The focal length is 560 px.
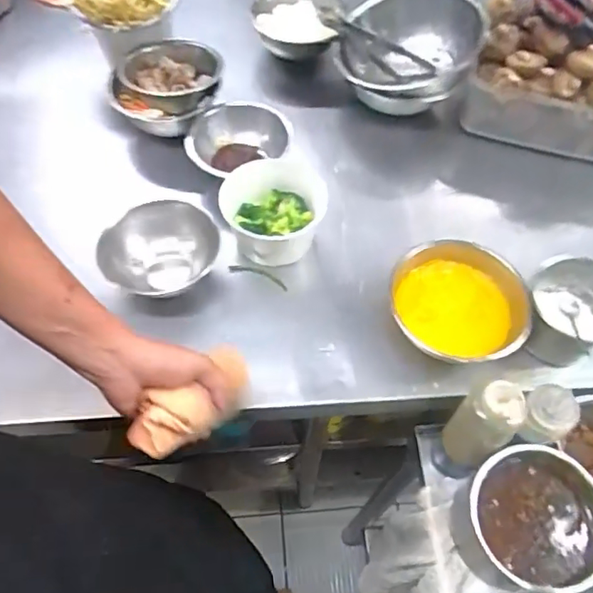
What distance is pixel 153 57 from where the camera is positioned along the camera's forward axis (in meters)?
0.935

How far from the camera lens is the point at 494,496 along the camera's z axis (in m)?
0.652

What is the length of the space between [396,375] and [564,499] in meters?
0.241

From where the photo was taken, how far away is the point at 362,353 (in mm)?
707

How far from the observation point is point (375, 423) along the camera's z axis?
930mm

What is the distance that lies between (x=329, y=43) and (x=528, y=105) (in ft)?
1.090

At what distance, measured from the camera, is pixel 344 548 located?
1.385 meters

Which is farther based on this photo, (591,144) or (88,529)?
(591,144)

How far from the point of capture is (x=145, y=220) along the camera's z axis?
769mm

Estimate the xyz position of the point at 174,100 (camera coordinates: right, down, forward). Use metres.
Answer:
(-0.183, -0.291, 0.853)

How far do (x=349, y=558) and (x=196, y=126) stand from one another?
108.6 cm

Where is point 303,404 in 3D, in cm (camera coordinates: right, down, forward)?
(0.9, 13.5, 68.7)

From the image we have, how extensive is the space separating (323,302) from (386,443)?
366 millimetres

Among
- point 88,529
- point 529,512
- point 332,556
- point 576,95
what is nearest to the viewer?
point 529,512

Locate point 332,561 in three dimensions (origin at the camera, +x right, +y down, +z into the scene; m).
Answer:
(0.092, 0.672, 1.373)

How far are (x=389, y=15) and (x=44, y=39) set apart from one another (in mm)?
620

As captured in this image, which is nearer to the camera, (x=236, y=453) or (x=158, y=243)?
(x=158, y=243)

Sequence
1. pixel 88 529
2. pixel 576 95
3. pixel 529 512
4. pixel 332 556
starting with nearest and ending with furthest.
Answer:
pixel 529 512 < pixel 88 529 < pixel 576 95 < pixel 332 556

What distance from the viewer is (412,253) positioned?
0.730 m

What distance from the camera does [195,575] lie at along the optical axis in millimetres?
745

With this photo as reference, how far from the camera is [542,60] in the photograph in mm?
849

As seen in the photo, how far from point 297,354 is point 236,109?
15.90 inches
